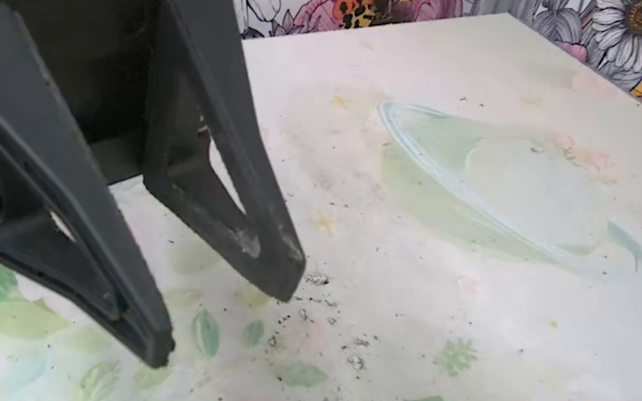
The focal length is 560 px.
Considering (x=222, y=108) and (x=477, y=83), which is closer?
(x=222, y=108)

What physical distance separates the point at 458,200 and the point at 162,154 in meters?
0.383

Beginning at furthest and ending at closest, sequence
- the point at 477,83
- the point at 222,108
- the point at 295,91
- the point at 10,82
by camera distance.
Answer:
the point at 477,83 → the point at 295,91 → the point at 222,108 → the point at 10,82

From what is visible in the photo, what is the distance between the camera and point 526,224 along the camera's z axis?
503 millimetres

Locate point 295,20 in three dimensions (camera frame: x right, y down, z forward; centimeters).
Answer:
(-4.1, -22.5, 76.5)

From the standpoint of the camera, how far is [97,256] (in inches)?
4.38

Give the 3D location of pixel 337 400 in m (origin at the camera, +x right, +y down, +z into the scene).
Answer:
(0.008, 0.117, 0.346)

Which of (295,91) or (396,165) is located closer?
(396,165)

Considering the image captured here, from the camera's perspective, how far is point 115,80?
0.155 metres

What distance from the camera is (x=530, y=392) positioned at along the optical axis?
0.378m

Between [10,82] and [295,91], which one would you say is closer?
[10,82]

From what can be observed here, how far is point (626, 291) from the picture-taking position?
464mm

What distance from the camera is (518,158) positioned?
57.8cm

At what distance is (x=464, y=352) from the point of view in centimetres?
39.2

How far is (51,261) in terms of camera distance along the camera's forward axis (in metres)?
0.134

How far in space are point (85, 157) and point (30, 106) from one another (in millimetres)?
15

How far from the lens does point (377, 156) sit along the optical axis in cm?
54.3

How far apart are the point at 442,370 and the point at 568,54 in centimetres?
52.4

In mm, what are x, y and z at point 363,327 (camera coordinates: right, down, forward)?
(26, 84, 391)

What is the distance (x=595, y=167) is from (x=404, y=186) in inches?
7.82

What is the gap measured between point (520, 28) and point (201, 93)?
0.750 meters

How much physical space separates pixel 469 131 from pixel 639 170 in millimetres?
159

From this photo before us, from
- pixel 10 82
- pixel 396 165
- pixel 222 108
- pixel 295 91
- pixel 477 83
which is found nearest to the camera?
pixel 10 82
